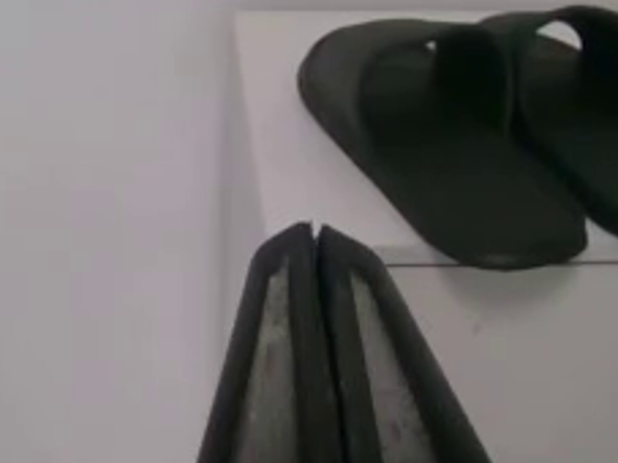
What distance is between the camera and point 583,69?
403mm

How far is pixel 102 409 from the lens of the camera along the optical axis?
625mm

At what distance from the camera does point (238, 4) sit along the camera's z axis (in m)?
0.492

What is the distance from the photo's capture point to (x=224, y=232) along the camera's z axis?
555mm

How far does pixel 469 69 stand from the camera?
1.199ft

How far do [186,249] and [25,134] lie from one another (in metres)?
0.122

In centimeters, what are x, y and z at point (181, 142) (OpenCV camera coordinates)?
(-7.7, -5.2, 52.5)

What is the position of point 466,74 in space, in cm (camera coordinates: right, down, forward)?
(6.2, -6.2, 36.6)

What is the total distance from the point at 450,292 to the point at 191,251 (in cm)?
28.2

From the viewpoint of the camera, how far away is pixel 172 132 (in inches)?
20.51

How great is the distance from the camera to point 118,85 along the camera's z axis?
502 mm

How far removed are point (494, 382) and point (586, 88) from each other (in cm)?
13.6

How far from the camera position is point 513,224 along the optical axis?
0.300 meters

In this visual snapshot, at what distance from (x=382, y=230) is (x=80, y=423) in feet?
1.318

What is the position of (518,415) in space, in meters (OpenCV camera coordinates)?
(0.081, 0.073, 0.353)

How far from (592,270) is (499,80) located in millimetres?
86

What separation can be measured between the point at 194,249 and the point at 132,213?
47mm

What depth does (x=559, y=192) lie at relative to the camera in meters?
0.323
